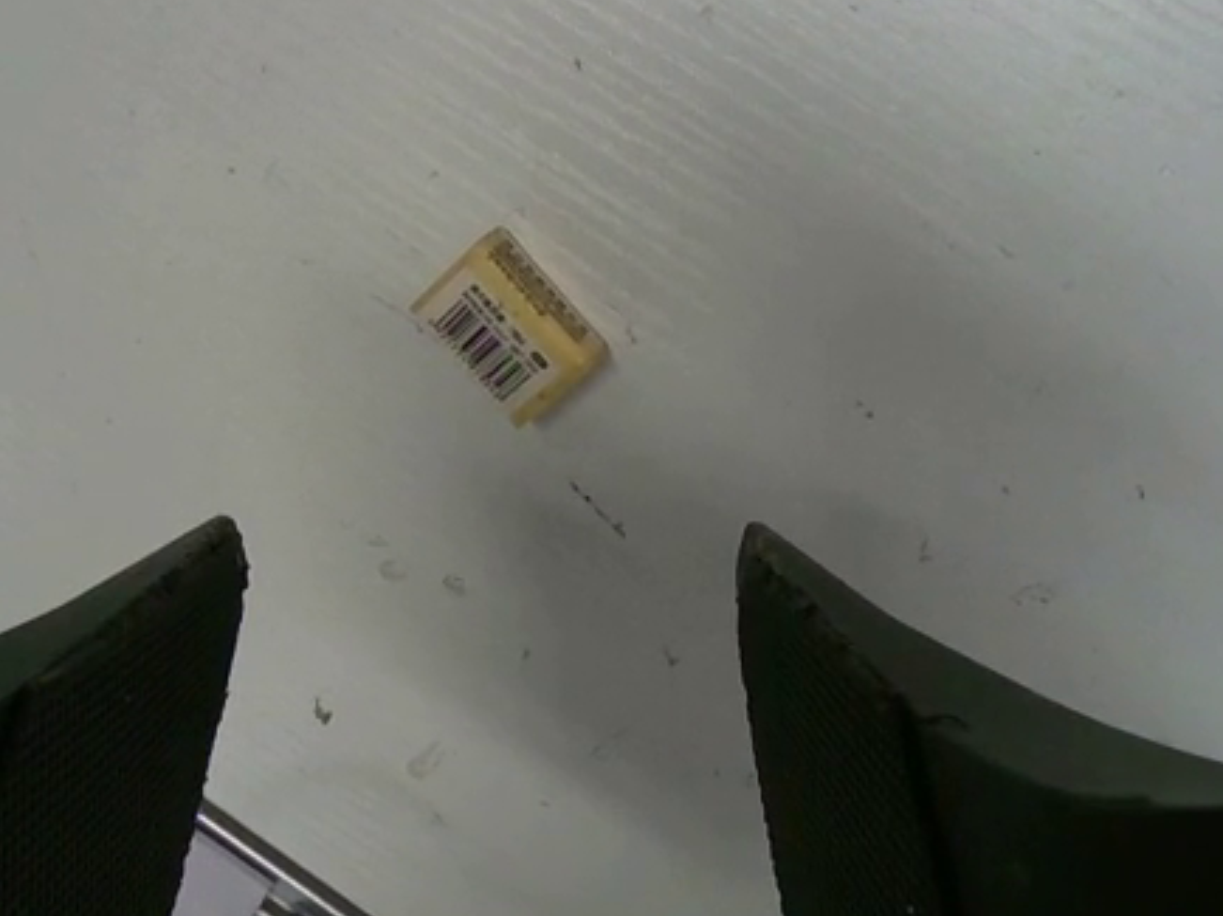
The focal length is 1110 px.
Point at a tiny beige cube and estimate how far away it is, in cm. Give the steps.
Position in the image: (514, 325)
Edges: (450, 265), (573, 392)
Size in the image = sqrt((573 - 450)**2 + (392 - 265)**2) = 177 px
Physical size ~ 3.4 cm
Distance = focal length * physical size / size in the image = 1110 * 3.4 / 177 = 21.3 cm
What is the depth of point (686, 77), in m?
0.20
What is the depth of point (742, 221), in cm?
20.2
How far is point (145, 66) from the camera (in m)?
0.23
